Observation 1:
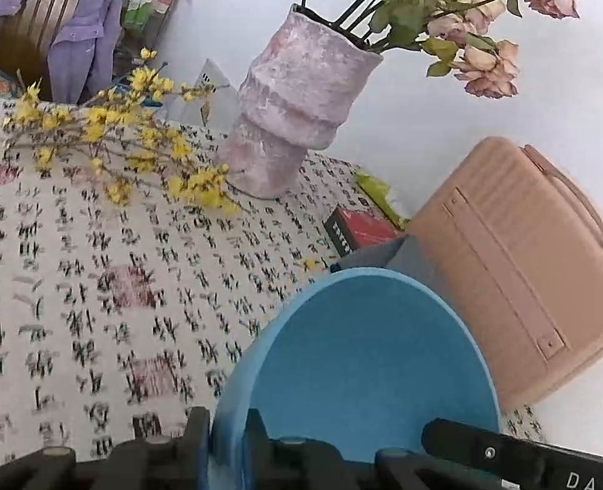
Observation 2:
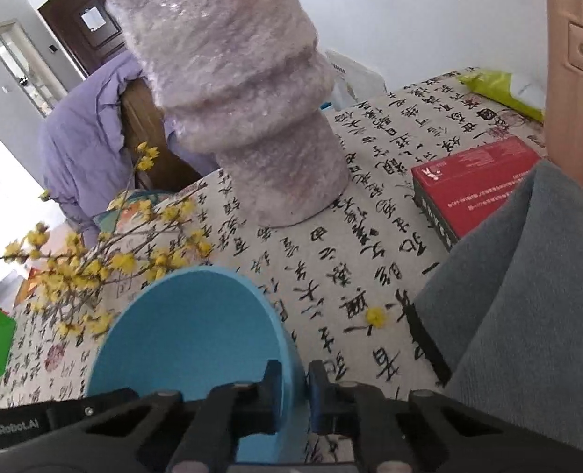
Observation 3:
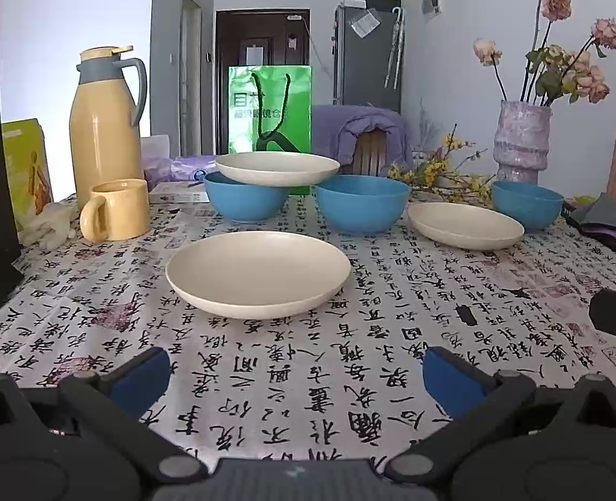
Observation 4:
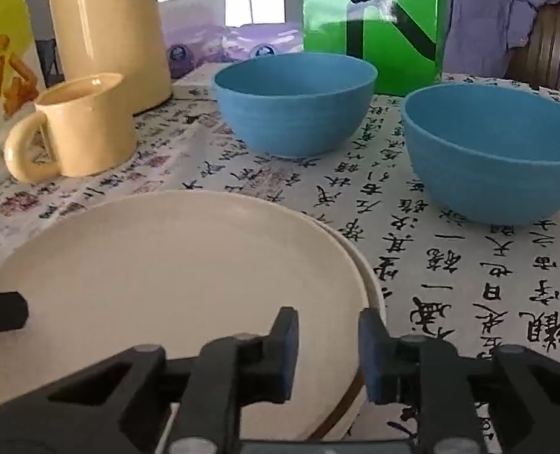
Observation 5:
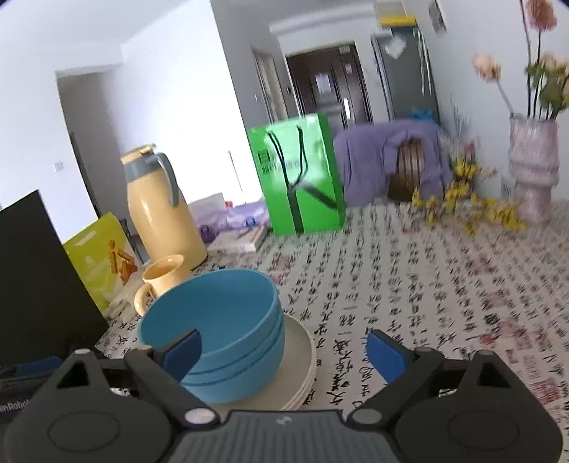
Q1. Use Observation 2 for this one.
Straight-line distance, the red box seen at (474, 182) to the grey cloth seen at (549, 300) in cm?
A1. It's about 11.6 cm.

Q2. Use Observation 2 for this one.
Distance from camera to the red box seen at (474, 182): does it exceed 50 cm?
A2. No

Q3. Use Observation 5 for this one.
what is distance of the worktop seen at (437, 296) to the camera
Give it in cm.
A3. It's about 37.0 cm away.

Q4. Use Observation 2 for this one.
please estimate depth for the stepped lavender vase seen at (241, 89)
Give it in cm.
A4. 21.0 cm or so.

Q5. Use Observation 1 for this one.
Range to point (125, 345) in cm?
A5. Roughly 34.2 cm.

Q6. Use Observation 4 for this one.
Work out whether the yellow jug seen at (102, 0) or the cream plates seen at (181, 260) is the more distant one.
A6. the yellow jug

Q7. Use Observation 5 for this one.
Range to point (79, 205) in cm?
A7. Looks like 229.9 cm.

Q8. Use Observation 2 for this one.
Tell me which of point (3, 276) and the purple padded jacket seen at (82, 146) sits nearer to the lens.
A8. the purple padded jacket seen at (82, 146)

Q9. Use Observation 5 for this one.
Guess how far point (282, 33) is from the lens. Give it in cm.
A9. Somewhere near 397.6 cm.

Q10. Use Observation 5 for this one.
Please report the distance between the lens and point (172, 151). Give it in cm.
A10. Its depth is about 308.2 cm.

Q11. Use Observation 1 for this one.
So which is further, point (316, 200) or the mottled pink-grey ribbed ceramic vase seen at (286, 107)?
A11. The farther one is point (316, 200).

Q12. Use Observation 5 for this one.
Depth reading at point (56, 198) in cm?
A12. About 203.8 cm.

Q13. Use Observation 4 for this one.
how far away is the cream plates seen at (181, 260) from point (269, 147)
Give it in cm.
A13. Roughly 17.3 cm.

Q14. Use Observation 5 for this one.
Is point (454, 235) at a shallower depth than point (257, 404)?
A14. No

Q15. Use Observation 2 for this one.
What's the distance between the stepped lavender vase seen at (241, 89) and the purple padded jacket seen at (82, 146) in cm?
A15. The distance is about 83.0 cm.

